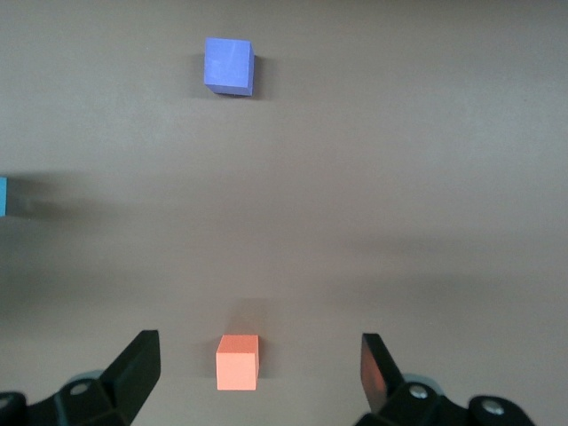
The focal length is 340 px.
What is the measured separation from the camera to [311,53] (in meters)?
0.52

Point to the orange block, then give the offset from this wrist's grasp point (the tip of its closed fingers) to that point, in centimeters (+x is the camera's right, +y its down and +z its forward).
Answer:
(239, 362), offset (-6.2, 16.9, 36.5)

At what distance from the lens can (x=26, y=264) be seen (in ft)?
1.83

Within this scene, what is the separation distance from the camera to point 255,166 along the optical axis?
1.769 feet

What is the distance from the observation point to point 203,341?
22.96 inches

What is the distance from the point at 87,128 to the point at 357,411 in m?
0.66

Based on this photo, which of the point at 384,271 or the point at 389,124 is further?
the point at 384,271

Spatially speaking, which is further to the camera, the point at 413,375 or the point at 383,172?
the point at 413,375

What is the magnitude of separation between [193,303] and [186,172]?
0.22 meters

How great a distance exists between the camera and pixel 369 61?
51.7 centimetres

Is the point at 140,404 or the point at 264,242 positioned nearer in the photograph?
the point at 140,404

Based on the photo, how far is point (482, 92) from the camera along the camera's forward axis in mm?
525

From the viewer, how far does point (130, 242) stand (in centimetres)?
55.6

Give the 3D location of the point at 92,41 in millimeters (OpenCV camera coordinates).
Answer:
(-290, -259, 509)

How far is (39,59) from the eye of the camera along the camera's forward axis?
511 millimetres

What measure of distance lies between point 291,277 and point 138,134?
332 millimetres

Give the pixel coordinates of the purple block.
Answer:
[230,67]

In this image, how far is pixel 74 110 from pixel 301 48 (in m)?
0.36

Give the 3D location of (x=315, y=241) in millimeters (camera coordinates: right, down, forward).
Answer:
(47, 45, 559)
